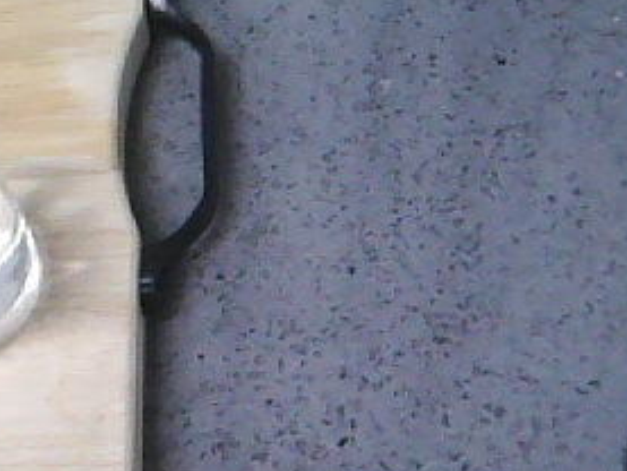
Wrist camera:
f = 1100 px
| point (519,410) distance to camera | 277 mm |
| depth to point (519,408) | 277 mm |
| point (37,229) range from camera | 286 mm |
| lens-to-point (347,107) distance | 326 mm |
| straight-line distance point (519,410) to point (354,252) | 59 mm |
